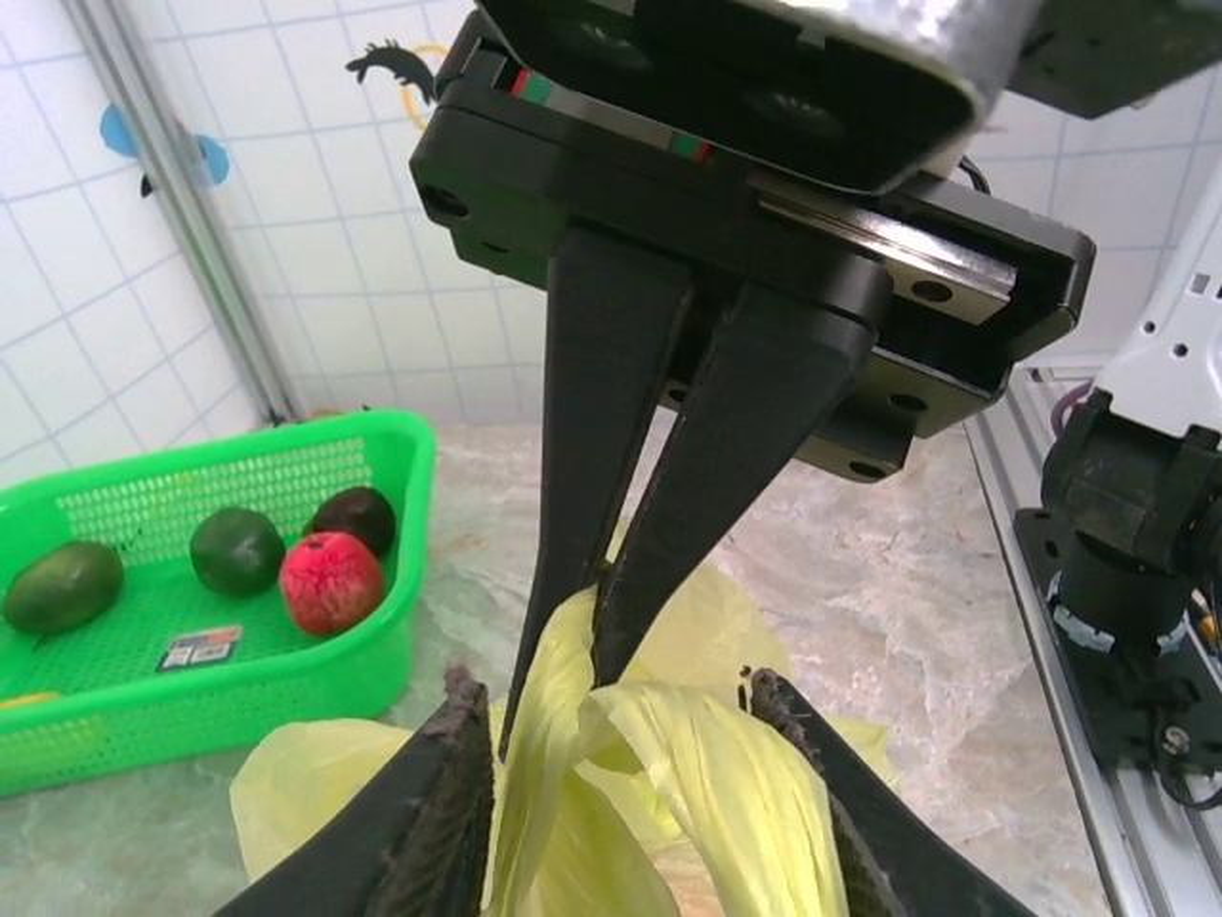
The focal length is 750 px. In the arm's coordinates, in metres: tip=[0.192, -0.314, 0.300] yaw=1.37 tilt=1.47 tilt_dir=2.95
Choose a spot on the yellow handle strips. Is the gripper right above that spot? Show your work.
Yellow handle strips: at (726, 784)
Going straight down, the gripper lands: below the image
Offset right in the image: about 0.012 m
Offset up in the image: about -0.018 m (measured in the arm's xy plane; from this camera angle, the point appears above the landing spot)
Image right, in the arm's axes = (cos(yaw), sin(yaw)) = (cos(1.37), sin(1.37)) = (0.199, 0.980)
Image up, in the arm's axes = (-sin(yaw), cos(yaw)) = (-0.980, 0.199)
Move = offset right * image right + offset up * image up = 0.012 * (0.199, 0.980) + (-0.018) * (-0.980, 0.199) = (0.020, 0.008) m
New position = tip + move = (0.192, -0.314) + (0.020, 0.008) = (0.212, -0.306) m
Length of the move = sqrt(0.020^2 + 0.008^2) = 0.022 m
Lined up (within 0.02 m)? 0.022 >= 0.02, so no
